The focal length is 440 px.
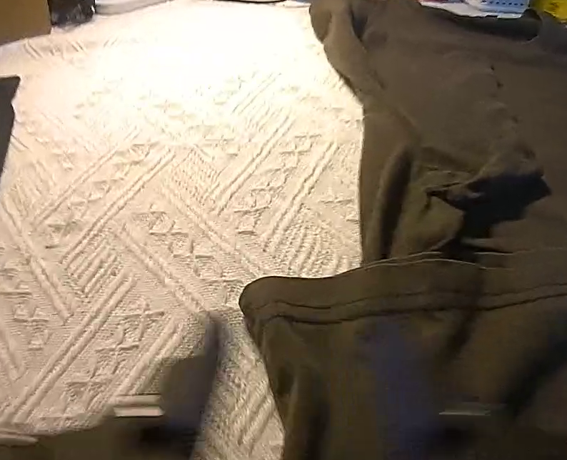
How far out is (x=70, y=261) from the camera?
18.0 cm

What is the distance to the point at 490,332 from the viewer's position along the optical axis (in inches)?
5.92

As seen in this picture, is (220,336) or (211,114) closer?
(220,336)

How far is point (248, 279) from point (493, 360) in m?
0.104

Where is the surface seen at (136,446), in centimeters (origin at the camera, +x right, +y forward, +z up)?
(-2.8, 7.2, -4.1)

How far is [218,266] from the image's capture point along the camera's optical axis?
187 millimetres

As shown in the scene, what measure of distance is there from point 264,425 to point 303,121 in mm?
175

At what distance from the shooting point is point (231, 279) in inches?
7.21

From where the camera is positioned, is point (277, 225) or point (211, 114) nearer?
point (277, 225)

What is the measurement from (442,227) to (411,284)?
0.141ft

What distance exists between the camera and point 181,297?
0.175 m

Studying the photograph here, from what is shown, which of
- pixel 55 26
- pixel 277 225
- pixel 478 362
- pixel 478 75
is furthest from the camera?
pixel 55 26

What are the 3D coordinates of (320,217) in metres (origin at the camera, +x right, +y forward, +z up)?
(0.018, 0.207, 0.006)

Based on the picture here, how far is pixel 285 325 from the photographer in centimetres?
15.3

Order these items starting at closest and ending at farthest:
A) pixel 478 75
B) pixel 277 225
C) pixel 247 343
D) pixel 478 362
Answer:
pixel 478 362, pixel 247 343, pixel 277 225, pixel 478 75

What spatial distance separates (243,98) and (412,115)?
106mm

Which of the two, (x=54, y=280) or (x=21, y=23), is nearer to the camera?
(x=54, y=280)

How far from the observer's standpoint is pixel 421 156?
0.218 m

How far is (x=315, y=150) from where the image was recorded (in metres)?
0.238

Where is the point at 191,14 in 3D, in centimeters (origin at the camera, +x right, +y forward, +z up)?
(-8.8, 36.5, 19.8)

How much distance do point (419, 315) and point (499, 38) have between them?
0.354 metres

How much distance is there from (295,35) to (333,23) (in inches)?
1.98

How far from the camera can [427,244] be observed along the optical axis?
0.179 meters
